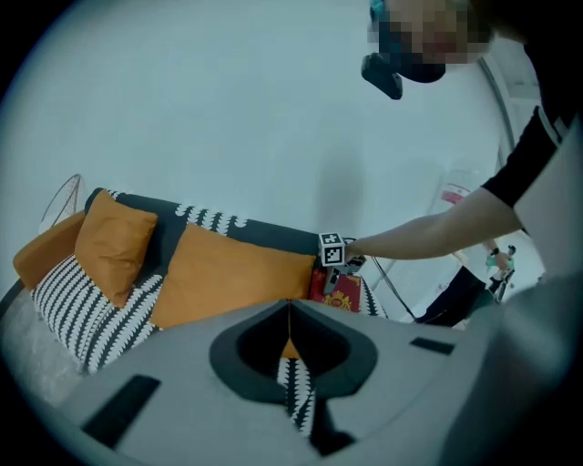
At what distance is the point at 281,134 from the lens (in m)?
0.43

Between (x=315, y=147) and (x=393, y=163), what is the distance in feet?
1.20

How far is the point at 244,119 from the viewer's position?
1.308ft

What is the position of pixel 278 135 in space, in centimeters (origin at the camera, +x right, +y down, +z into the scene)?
(-4.8, -35.6, 43.6)

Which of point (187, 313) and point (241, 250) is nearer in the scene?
point (187, 313)

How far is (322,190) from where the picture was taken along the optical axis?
54.3 cm

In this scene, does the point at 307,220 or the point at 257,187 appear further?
the point at 307,220

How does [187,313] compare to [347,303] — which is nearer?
[187,313]

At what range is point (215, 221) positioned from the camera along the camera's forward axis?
0.52 meters

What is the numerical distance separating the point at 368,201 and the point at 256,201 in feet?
1.63

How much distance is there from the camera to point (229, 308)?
338mm

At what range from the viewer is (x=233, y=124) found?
402 millimetres

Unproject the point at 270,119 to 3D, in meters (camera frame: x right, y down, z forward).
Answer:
(-0.077, -0.407, 0.407)

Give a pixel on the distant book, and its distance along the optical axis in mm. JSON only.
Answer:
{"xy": [342, 294], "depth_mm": 421}

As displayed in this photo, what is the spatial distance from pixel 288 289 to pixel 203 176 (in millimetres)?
545

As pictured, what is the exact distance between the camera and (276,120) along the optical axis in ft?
1.35

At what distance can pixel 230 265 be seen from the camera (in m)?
0.41

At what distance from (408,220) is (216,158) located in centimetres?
98.9
